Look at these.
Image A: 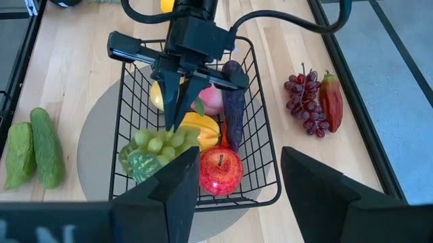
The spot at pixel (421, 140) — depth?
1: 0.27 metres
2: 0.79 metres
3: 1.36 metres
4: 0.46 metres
3: 1.36 metres

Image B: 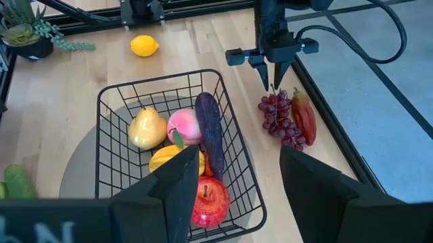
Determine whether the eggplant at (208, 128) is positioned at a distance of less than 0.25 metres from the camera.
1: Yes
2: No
2: No

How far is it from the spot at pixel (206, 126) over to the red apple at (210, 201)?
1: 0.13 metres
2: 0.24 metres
1: 0.13 metres

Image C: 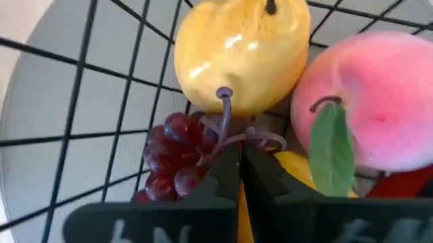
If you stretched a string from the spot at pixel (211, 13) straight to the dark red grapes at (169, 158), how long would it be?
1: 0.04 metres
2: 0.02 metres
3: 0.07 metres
3: 0.07 metres

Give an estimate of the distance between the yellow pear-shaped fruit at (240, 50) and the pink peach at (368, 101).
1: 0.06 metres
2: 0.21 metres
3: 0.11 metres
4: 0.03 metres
1: 0.06 metres

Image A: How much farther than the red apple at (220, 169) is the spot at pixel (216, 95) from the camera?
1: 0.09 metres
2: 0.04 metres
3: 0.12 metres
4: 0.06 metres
4: 0.06 metres

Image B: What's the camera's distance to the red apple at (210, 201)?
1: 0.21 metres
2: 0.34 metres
2: 0.34 metres

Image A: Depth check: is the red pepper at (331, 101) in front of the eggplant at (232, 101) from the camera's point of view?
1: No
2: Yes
1: No

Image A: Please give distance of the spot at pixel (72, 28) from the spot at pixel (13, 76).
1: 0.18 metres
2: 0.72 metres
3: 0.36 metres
1: 0.18 metres

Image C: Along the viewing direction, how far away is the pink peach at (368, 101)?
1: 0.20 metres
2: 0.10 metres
2: 0.10 metres

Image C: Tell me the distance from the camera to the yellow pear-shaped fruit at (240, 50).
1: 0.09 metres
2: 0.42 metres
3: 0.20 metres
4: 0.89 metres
1: 0.09 metres

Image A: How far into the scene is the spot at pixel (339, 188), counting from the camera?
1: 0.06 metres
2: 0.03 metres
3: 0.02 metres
1: 0.06 metres

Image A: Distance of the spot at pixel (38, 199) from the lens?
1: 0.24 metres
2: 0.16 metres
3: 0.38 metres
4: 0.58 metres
3: 0.38 metres

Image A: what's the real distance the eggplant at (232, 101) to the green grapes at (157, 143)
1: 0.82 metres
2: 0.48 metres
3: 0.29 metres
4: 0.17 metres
4: 0.17 metres

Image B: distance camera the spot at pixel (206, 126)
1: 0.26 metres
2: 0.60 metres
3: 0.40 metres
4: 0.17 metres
3: 0.40 metres

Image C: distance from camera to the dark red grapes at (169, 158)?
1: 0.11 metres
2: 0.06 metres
1: 0.11 metres

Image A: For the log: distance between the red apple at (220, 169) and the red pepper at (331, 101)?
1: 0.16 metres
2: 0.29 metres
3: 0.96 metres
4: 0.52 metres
2: 0.29 metres

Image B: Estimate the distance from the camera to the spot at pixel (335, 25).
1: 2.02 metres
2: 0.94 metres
1: 2.02 metres

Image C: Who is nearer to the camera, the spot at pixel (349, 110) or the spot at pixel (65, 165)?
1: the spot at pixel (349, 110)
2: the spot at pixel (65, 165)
1: the spot at pixel (349, 110)

